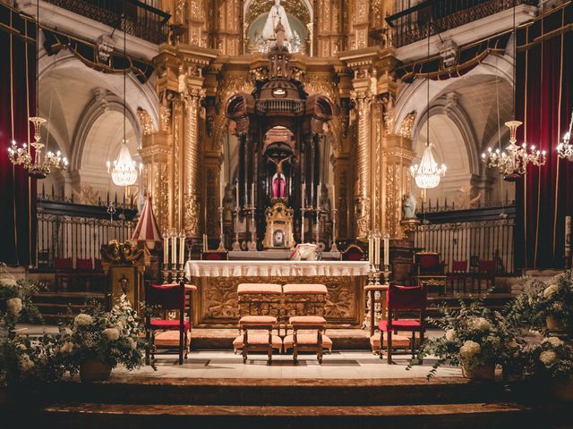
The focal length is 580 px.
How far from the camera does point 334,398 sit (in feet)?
16.6

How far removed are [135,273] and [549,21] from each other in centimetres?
803

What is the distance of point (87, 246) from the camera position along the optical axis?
609 inches

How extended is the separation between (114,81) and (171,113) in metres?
1.51

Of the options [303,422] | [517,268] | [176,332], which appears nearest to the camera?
[303,422]

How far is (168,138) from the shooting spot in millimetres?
12195

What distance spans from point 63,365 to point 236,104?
23.4ft

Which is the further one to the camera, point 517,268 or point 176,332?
point 517,268

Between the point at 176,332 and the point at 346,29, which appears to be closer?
the point at 176,332

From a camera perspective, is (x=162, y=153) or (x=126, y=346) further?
(x=162, y=153)

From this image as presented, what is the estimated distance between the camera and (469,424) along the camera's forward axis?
189 inches

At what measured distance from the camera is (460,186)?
16.8 meters

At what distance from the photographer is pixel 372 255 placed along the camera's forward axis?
7.48 meters

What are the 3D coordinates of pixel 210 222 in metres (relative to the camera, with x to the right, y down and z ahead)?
(-1.63, 0.18, 12.55)

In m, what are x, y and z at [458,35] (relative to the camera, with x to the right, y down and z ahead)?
(3.41, -3.55, 11.50)

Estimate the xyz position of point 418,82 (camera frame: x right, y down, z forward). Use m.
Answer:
(2.85, -2.85, 12.53)

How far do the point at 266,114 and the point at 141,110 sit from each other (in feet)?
10.2

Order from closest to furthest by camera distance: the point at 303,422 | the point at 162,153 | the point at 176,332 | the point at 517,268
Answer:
1. the point at 303,422
2. the point at 176,332
3. the point at 517,268
4. the point at 162,153

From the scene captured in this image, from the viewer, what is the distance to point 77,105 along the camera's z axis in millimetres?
15523

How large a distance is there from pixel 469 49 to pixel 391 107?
191 cm

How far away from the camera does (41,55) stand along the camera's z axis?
10531 mm

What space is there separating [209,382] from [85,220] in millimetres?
9893

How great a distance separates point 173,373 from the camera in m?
5.53
